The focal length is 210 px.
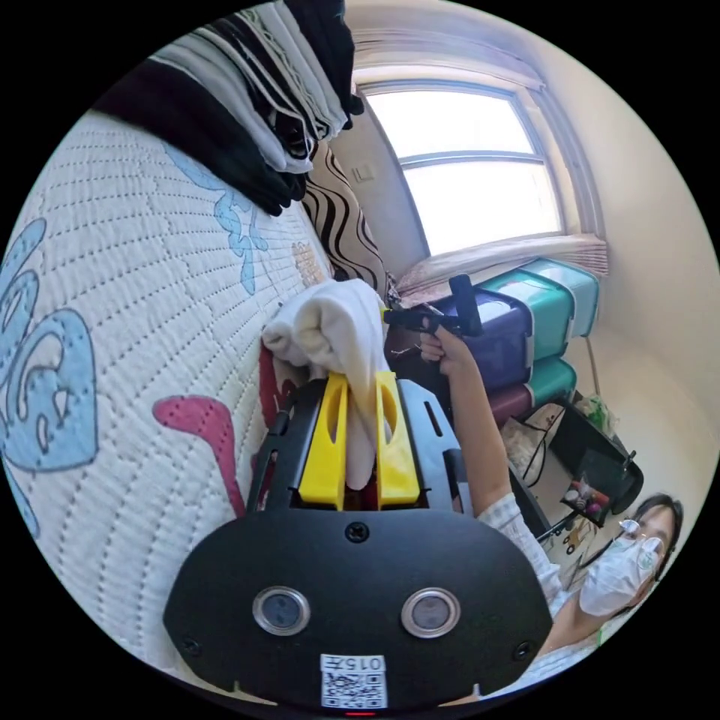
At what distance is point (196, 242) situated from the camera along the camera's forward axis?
6.5cm
